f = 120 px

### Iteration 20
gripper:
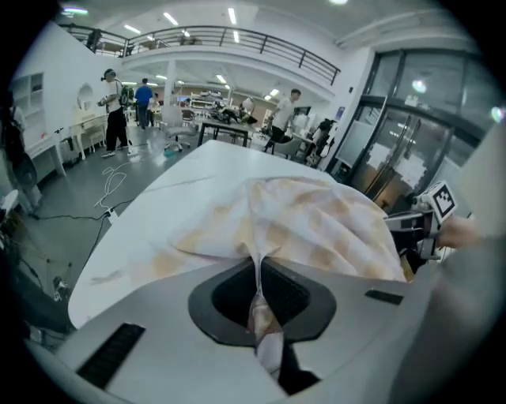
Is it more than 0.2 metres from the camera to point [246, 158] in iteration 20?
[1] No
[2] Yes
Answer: 2

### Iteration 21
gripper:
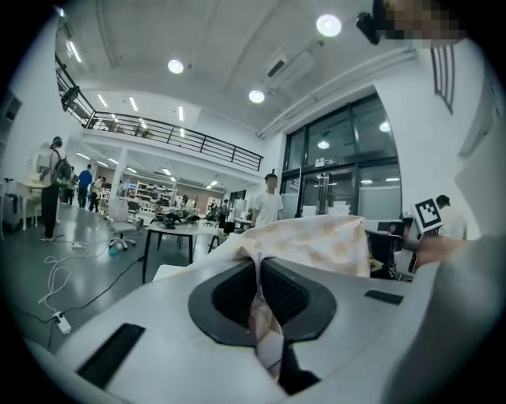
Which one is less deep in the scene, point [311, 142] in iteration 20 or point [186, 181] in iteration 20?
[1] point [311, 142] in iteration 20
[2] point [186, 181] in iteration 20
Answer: 2
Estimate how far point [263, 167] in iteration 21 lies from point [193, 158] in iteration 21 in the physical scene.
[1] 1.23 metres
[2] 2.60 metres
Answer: 2
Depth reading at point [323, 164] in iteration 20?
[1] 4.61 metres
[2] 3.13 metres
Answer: 2
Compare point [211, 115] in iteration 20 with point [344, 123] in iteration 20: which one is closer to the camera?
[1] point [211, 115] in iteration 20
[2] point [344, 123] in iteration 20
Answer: 1
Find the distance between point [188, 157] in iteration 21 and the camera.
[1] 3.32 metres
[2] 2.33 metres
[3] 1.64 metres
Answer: 1
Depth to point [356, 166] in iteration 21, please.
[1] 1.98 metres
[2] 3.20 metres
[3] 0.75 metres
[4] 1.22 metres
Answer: 1
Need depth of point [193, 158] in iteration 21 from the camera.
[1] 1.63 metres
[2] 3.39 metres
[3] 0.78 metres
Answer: 2
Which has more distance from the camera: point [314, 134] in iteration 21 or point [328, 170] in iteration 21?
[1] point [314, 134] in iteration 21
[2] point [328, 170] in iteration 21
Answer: 1
